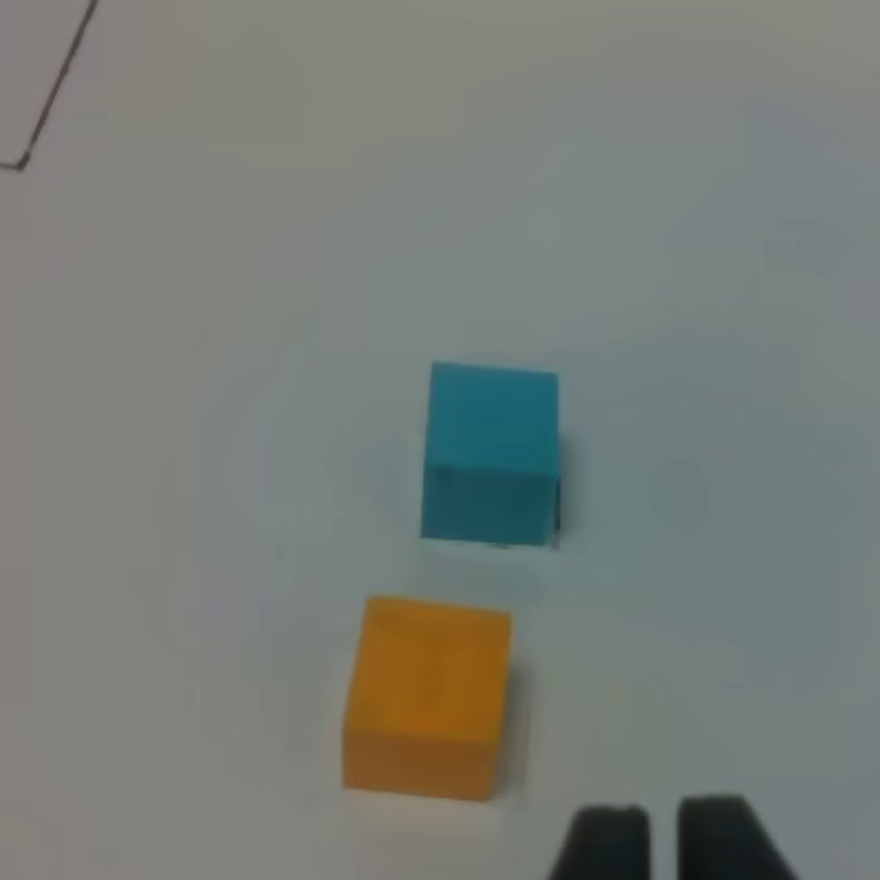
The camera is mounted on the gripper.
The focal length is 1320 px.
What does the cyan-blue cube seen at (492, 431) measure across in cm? Approximately 3.9 cm.
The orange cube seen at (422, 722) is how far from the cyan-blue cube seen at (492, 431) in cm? About 9.8 cm, straight-line.
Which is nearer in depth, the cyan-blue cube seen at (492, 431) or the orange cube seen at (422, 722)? The orange cube, by the look of it.
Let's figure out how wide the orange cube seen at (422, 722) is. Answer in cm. Just about 4.0 cm.
